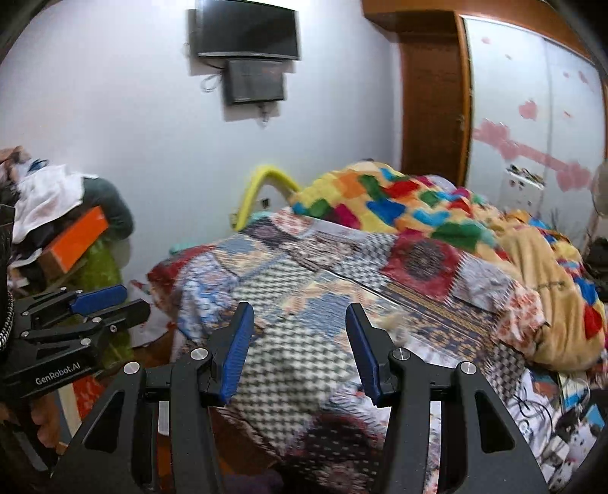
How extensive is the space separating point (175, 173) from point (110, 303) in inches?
46.51

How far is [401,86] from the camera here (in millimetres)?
2205

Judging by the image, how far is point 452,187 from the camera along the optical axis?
3.823 ft

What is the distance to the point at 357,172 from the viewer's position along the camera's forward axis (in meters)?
0.989

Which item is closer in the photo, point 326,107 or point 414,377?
point 414,377

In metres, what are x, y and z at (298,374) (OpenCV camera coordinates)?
(-0.008, 0.226, 0.375)

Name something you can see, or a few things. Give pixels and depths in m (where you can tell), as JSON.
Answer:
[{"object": "patchwork bedspread", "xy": [304, 274], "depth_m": 0.631}, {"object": "dark screen", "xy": [247, 32]}]

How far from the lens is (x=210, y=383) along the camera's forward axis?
0.061 meters

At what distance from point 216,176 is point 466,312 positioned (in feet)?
4.496

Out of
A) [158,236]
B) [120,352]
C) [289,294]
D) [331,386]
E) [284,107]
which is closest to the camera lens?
[331,386]

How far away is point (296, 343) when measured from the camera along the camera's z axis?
1.427 ft

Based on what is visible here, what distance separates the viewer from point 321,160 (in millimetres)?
1866

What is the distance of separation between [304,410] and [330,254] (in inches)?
17.42

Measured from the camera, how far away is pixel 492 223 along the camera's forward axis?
0.785m

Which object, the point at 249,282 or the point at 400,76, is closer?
the point at 249,282

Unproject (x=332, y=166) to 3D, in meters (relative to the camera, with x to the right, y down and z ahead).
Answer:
(0.257, -0.716, 1.990)

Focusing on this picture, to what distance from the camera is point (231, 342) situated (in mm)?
82

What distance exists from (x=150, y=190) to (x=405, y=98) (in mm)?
2844
